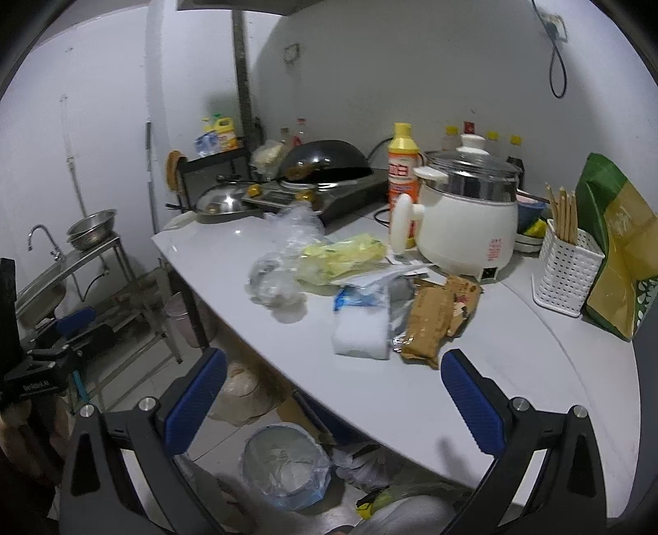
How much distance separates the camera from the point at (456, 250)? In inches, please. 13.5 inches
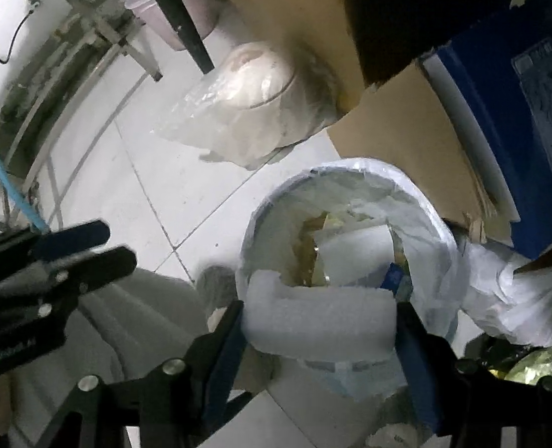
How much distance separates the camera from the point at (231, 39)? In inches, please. 32.6 inches
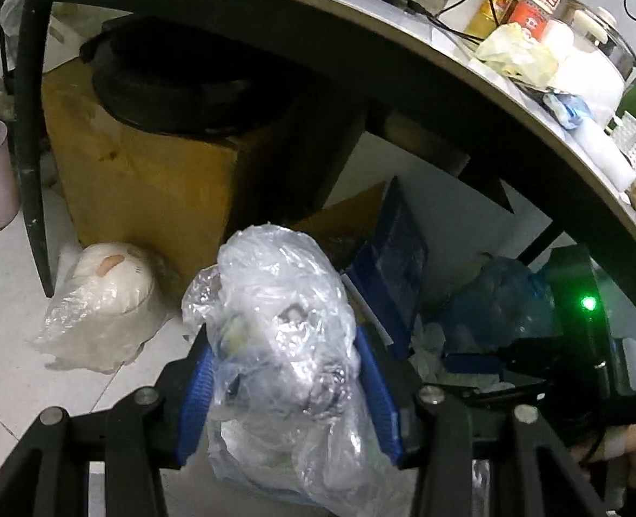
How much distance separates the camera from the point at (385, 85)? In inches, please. 7.5 inches
